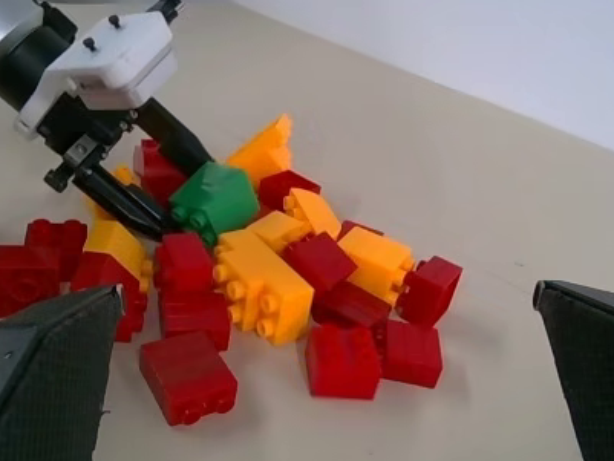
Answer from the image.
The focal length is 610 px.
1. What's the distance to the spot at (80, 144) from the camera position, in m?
0.327
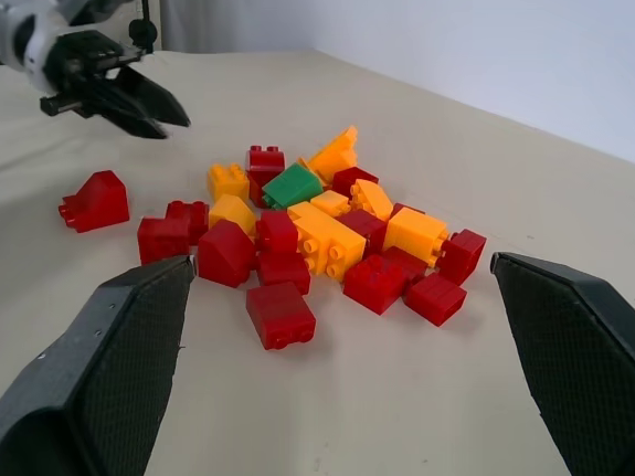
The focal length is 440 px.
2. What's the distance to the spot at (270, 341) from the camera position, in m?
0.250
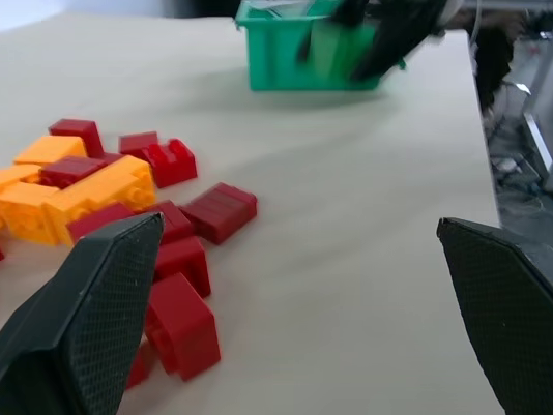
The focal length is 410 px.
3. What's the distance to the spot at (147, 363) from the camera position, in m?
0.177
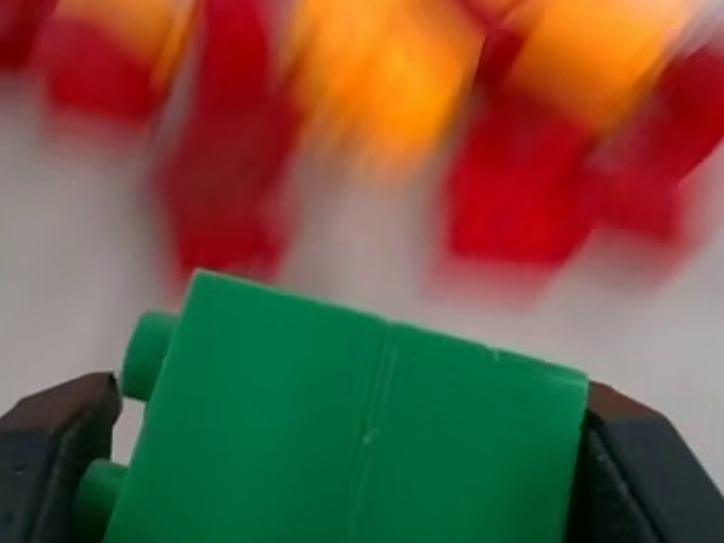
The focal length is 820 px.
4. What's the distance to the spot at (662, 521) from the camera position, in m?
0.068
